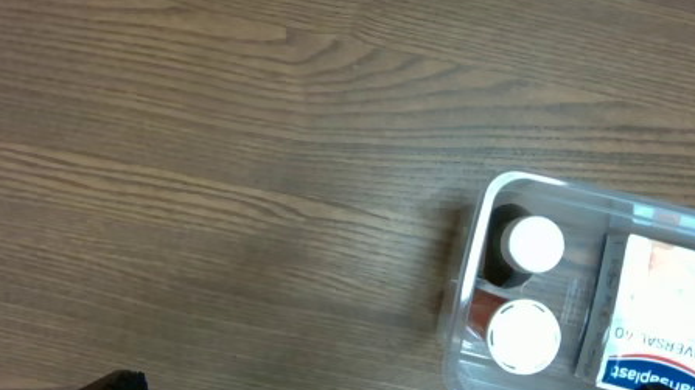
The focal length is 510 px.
Prompt: If I drew a straight line from the surface at [582, 305] to the surface at [56, 305], how long would it be, in meters?
Response: roughly 0.380 m

Prompt: In this picture, how far from the camera is the surface at [104, 168], in meters?
Response: roughly 0.376 m

Prompt: Depth of the surface at [310, 309] from the viewer, in meters?
Response: roughly 0.364 m

Prompt: Range to the surface at [467, 120], in meters?
Response: roughly 0.379 m

Prompt: If you stretched a string from the surface at [401, 260] straight to the surface at [104, 168], how long would it be, in meters?
Response: roughly 0.223 m

Prompt: What distance is the surface at [56, 305] from the camera at, in meters?
Response: roughly 0.366 m

